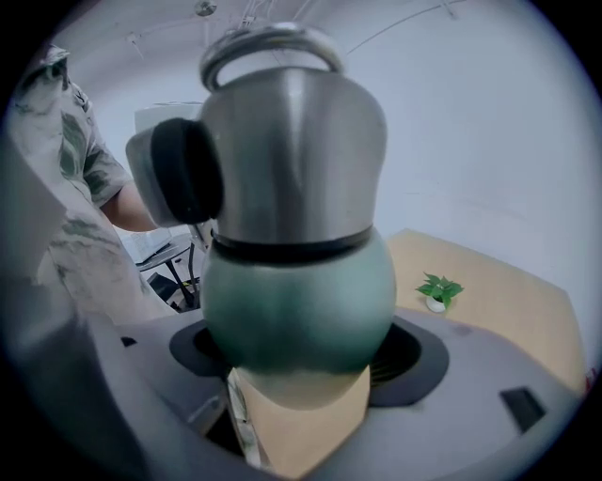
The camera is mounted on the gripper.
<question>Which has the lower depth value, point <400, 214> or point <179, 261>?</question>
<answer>point <400, 214></answer>
